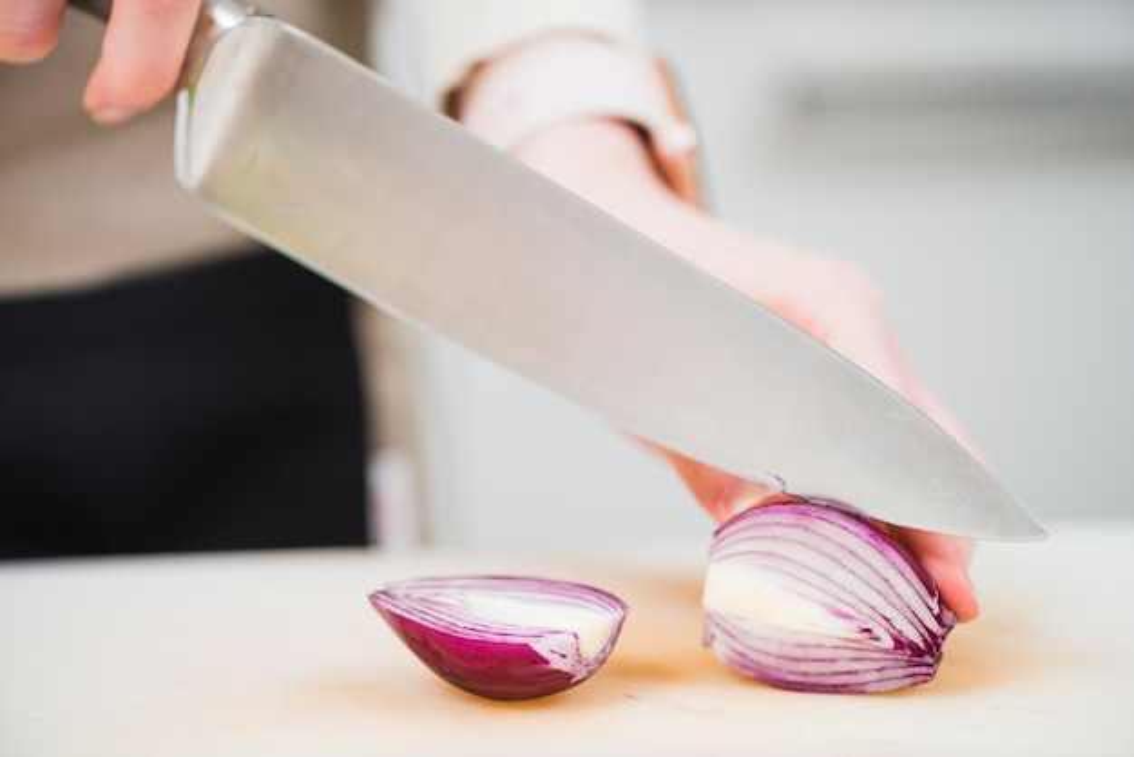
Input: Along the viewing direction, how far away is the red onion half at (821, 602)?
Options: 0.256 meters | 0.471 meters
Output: 0.471 meters
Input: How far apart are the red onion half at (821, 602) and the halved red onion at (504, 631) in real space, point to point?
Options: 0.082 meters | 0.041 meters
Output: 0.082 meters
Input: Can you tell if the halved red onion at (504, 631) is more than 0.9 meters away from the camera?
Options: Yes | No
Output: No
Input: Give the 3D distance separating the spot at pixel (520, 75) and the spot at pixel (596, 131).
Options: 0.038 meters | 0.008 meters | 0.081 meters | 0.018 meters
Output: 0.038 meters
